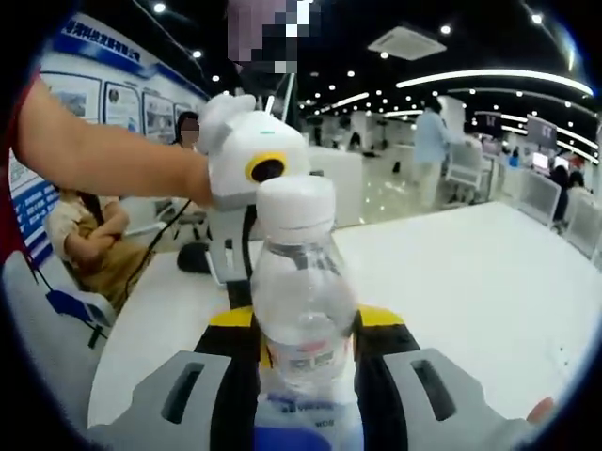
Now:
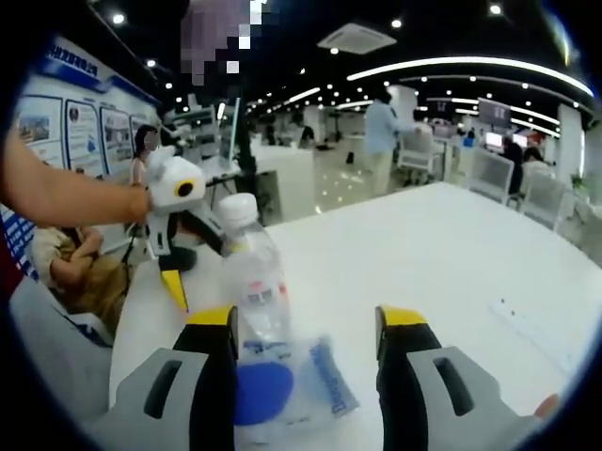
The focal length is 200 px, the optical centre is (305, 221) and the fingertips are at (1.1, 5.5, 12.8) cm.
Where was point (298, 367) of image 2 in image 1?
[338, 442]
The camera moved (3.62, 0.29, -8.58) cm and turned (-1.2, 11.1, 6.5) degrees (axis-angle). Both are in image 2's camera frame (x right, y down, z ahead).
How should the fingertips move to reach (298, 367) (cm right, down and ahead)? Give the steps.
In image 1: (338, 442)
Lens distortion: too large to triangulate
Depth ≈ 16.8 cm
Right of the camera ≈ -0.7 cm
Down from the camera ≈ 15.3 cm
Offset = (right, down, depth) − fingertips = (-0.7, 15.3, 16.8) − (1.1, 5.5, 12.8) = (-1.8, 9.8, 4.0) cm
Is that point where the fingertips would close? no
